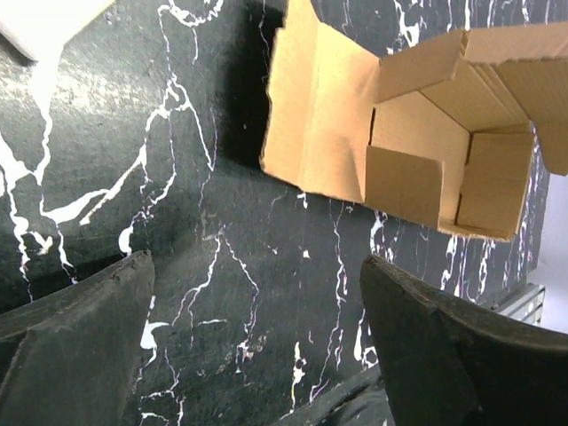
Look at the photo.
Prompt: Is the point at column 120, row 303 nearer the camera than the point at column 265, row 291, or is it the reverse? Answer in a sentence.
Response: Between the point at column 120, row 303 and the point at column 265, row 291, the one closer to the camera is the point at column 120, row 303.

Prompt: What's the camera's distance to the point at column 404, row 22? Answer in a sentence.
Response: The scene depth at the point at column 404, row 22 is 10.4 inches.

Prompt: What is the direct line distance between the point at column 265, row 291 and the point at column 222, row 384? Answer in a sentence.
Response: From the point at column 265, row 291 to the point at column 222, row 384 it is 2.0 inches.

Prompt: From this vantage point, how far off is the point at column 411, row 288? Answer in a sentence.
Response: In camera coordinates, the point at column 411, row 288 has a depth of 4.2 inches.

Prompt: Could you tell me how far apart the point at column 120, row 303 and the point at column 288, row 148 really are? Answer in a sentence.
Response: The 3D distance between the point at column 120, row 303 and the point at column 288, row 148 comes to 3.9 inches.

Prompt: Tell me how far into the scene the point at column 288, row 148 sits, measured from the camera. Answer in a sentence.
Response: The point at column 288, row 148 has a depth from the camera of 7.0 inches.

